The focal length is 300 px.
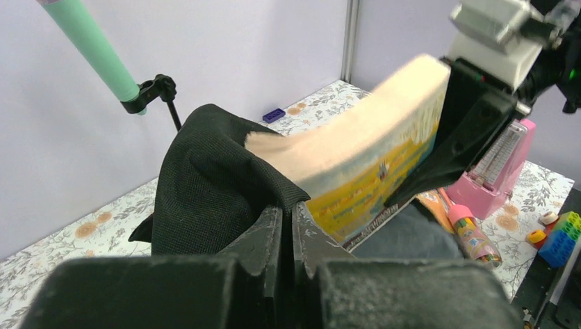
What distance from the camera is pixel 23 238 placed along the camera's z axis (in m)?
0.58

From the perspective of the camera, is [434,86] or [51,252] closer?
[434,86]

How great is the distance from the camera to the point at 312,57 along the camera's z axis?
35.53 inches

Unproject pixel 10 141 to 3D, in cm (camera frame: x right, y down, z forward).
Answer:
(-46.0, -3.8, 48.9)

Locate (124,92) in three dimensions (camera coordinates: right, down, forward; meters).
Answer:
(-0.220, -0.096, 0.397)

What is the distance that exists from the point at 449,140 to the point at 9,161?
0.66 m

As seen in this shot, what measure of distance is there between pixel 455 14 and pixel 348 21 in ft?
2.65

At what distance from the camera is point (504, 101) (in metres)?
0.21

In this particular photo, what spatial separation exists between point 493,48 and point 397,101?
0.325ft

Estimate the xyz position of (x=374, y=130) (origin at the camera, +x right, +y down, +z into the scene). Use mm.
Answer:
(47, -19, 165)

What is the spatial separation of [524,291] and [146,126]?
788 millimetres

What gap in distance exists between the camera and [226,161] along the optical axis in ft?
0.48

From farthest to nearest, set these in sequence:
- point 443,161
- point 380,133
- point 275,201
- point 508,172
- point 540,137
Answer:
1. point 540,137
2. point 508,172
3. point 443,161
4. point 380,133
5. point 275,201

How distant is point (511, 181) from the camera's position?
590mm

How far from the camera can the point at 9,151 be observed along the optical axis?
496 millimetres

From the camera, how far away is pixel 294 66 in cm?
86.7

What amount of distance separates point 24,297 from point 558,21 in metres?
0.78

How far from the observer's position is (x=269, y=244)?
88 millimetres

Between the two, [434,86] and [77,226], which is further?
[77,226]

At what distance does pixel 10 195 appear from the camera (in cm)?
53.0

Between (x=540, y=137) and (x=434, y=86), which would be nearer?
(x=434, y=86)

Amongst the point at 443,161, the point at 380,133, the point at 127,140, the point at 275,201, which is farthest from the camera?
the point at 127,140

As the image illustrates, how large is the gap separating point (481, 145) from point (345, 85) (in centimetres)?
82.6
